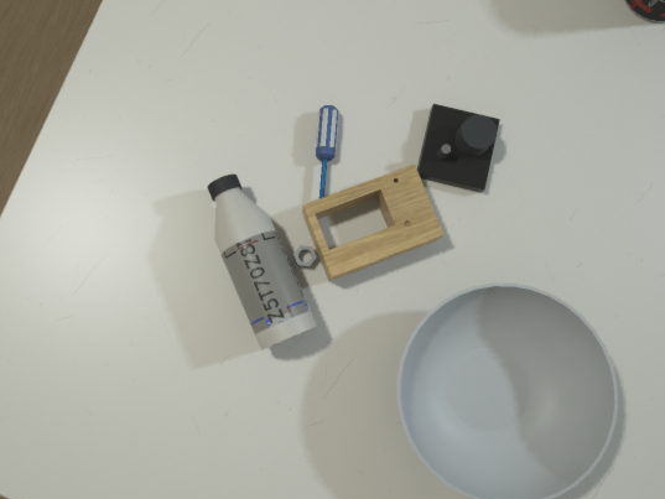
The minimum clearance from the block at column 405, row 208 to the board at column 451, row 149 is 0.5 cm.
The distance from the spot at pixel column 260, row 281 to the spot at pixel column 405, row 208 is 15.0 cm.
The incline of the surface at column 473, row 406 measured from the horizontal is 0°.
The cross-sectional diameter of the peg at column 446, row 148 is 0.9 cm.
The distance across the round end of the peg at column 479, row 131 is 3.3 cm.
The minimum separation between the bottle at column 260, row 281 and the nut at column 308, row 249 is 1.2 cm.
